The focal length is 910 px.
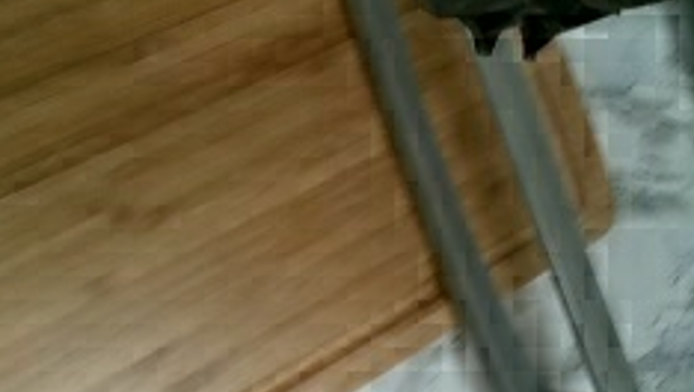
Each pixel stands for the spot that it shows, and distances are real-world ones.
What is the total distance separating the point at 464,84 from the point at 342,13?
0.065 meters

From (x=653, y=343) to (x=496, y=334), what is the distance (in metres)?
0.108

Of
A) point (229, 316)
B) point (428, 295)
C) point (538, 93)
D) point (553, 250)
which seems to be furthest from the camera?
point (538, 93)

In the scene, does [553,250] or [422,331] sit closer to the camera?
[553,250]

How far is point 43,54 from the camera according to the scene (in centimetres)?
37.4

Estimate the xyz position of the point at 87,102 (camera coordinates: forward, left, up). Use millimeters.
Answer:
(375, 106, 38)

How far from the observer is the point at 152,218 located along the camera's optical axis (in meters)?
0.374

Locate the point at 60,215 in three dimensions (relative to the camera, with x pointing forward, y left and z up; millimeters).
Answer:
(364, 114, -8)

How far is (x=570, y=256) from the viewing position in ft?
1.165

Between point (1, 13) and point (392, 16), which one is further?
point (392, 16)

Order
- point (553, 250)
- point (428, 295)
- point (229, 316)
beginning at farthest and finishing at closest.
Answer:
point (428, 295)
point (229, 316)
point (553, 250)

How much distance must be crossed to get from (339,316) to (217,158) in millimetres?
84

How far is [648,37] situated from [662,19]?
0.014 meters

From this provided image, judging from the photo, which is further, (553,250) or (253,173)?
(253,173)

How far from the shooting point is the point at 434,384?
0.414m

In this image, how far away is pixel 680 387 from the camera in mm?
448

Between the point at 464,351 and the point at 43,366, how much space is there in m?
0.184

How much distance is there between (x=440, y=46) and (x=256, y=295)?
0.143 meters

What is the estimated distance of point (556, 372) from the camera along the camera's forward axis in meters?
0.431

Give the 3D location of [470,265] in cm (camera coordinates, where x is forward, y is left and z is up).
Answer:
(39.0, -5.3, -3.0)

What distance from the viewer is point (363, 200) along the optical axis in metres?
0.400

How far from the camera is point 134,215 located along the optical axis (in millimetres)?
372

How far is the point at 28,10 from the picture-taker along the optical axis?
375 mm
